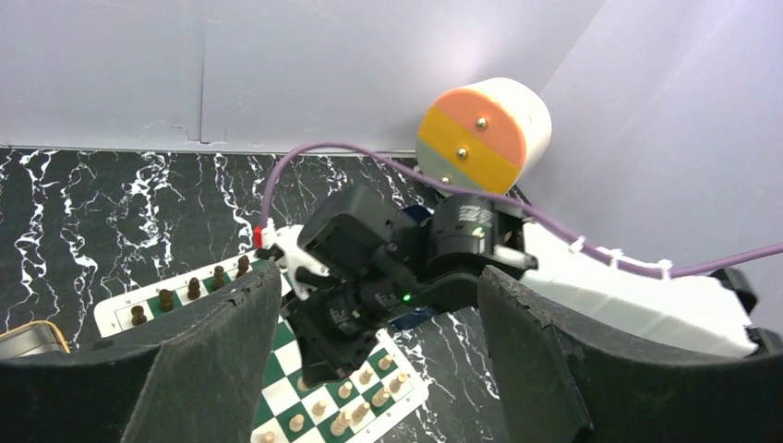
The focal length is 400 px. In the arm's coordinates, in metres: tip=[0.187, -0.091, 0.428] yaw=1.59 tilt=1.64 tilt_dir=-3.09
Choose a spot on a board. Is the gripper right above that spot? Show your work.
Board: pixel (286, 401)
Where the gripper would land: below the image
Gap right in the image ~ 0.027 m
Gap up in the image ~ 0.099 m
Image right, in the arm's axes = (cos(yaw), sin(yaw)) = (cos(1.59), sin(1.59)) = (-0.019, 1.000)
Image up, in the arm's axes = (-sin(yaw), cos(yaw)) = (-1.000, -0.019)
Move = gap right * image right + gap up * image up = 0.027 * (-0.019, 1.000) + 0.099 * (-1.000, -0.019) = (-0.100, 0.025) m
Target = tip + move = (0.187, -0.091) + (-0.100, 0.025) = (0.087, -0.066) m
Distance to move = sqrt((-0.100)**2 + 0.025**2) = 0.103 m
Lined up (within 0.02 m)? 0.103 >= 0.02, so no
